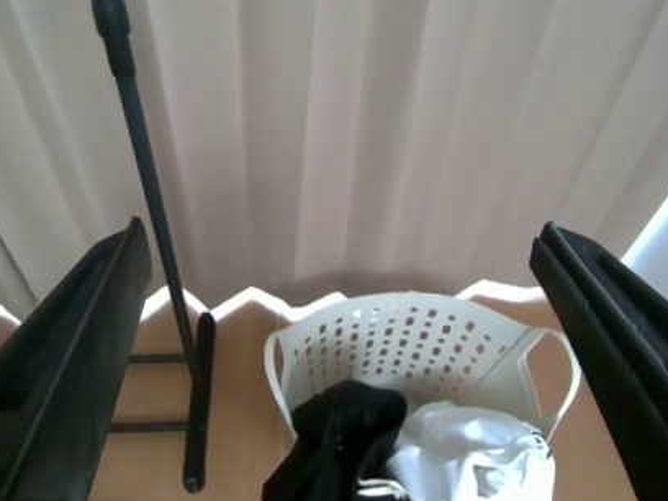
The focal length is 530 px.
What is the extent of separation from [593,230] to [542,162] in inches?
10.88

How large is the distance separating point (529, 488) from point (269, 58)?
738mm

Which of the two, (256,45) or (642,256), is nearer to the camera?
(256,45)

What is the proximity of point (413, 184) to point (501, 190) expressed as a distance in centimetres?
19.6

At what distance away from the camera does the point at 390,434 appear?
70.4 centimetres

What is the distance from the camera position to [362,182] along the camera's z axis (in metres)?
1.073

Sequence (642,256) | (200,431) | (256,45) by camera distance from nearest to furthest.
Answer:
(256,45) → (200,431) → (642,256)

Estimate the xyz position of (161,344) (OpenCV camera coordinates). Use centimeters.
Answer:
(-40.3, 22.0, 122.4)

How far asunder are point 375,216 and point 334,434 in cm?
55.1

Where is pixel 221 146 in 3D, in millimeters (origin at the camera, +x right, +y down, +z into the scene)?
(-206, -192, 983)

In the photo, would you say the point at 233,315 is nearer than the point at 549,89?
No

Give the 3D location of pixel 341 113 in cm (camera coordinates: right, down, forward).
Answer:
(1.3, -23.9, 94.6)

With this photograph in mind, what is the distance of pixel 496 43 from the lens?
871mm

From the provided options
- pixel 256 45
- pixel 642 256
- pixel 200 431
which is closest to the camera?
pixel 256 45

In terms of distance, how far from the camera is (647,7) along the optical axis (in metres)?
0.858

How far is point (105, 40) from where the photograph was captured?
55.2 cm

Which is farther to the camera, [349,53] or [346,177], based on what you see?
[346,177]

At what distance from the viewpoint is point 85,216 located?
104.7cm

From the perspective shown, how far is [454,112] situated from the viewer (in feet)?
3.143

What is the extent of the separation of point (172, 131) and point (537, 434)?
0.744m

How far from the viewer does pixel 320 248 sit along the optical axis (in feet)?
3.915

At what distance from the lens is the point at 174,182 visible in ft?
3.286

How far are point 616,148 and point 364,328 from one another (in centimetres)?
60.5
